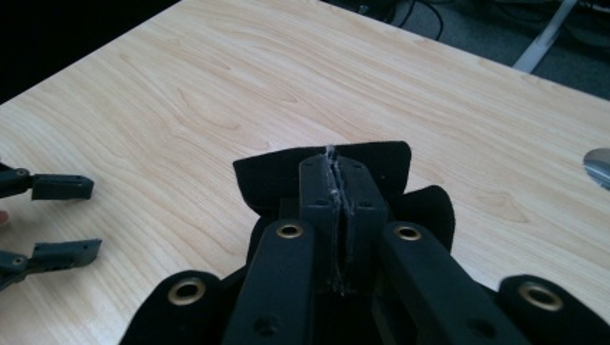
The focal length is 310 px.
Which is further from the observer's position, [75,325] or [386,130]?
[386,130]

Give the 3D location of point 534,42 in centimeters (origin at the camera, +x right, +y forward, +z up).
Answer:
(95.4, 128.7, 54.0)

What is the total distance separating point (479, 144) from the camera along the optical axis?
11.13 inches

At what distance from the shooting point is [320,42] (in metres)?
0.382

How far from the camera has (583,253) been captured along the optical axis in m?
0.224

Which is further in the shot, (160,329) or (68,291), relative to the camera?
(68,291)

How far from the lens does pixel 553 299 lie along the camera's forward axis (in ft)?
0.186

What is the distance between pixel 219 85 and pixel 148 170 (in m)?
0.123

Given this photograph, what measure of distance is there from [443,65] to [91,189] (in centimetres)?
37.2

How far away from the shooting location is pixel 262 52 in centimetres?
37.7

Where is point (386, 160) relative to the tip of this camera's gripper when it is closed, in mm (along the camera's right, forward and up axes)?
(30, 35, 12)

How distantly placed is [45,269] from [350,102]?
28.6 centimetres

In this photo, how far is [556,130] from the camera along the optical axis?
0.286 metres

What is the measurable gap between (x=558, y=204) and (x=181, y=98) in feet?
1.196

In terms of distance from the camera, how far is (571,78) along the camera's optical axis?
1215mm

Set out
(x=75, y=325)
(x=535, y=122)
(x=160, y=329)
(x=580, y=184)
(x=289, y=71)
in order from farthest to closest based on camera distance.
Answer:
(x=289, y=71)
(x=535, y=122)
(x=580, y=184)
(x=75, y=325)
(x=160, y=329)

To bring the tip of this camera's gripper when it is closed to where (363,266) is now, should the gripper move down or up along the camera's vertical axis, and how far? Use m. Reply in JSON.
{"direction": "down", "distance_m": 0.018}

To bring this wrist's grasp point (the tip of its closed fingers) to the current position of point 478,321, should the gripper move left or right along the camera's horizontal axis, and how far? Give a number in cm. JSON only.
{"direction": "right", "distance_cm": 1.9}

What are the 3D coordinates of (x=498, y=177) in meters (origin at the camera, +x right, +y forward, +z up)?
(0.164, 0.263, -0.004)

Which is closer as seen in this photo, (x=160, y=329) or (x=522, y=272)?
(x=160, y=329)

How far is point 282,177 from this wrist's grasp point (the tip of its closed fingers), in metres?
0.036

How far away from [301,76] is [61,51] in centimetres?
43.7

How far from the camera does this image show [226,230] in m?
0.251

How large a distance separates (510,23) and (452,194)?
62.27 inches

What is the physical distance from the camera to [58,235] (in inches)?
10.15

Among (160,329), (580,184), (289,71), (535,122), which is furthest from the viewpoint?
(289,71)

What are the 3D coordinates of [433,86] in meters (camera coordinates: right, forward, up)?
(0.136, 0.327, 0.090)
